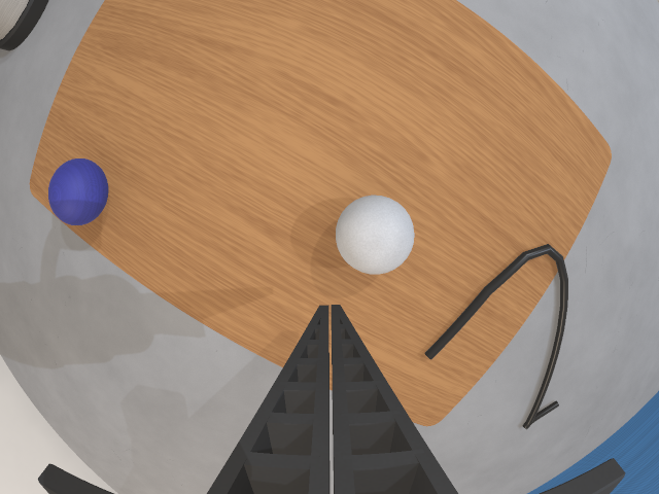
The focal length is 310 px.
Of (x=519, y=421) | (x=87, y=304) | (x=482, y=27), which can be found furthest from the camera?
(x=519, y=421)

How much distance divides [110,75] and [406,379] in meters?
0.297

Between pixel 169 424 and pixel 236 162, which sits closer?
pixel 236 162

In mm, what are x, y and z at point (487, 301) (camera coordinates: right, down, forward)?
(105, 36, 183)

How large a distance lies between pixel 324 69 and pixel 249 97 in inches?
1.77

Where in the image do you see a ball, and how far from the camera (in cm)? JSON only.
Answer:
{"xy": [375, 235], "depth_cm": 13.3}

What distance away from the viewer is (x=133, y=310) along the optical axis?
0.614 ft

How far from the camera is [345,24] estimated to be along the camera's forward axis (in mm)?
144

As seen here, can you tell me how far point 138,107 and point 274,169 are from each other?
0.102 metres

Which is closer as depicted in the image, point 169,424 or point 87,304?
point 87,304

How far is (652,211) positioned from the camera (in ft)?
0.545

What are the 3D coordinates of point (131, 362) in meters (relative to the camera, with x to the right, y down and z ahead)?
(-0.161, 0.094, 0.199)

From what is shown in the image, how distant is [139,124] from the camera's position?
156 millimetres

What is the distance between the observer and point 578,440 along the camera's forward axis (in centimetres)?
23.2

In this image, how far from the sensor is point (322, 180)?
0.544 ft

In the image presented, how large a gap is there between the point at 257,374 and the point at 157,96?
197 mm

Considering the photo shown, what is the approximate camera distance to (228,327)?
18.8cm

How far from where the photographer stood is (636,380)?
21.4 centimetres
